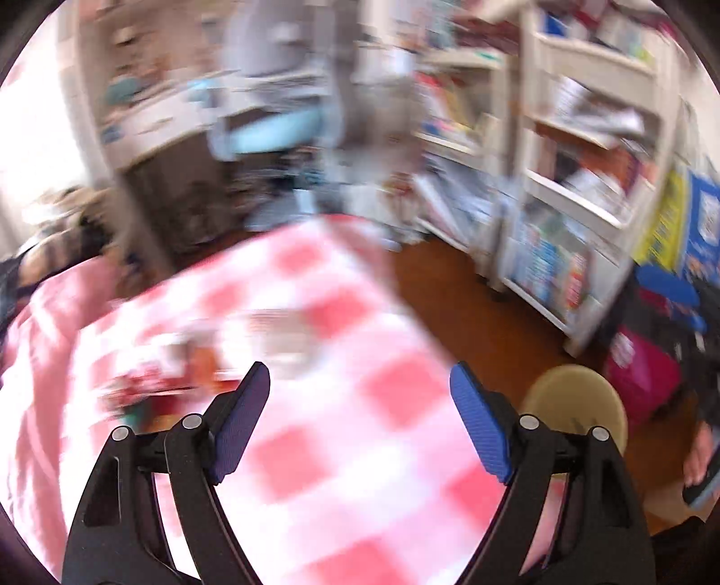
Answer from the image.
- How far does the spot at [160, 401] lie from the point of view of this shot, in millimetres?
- 219 millimetres
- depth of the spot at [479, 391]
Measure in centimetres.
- 8.5 centimetres
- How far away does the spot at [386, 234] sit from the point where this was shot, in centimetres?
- 100.7 centimetres
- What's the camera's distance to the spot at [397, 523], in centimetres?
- 13.7 centimetres
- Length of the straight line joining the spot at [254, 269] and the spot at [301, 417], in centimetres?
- 21.6 centimetres
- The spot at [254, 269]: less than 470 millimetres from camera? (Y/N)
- Y
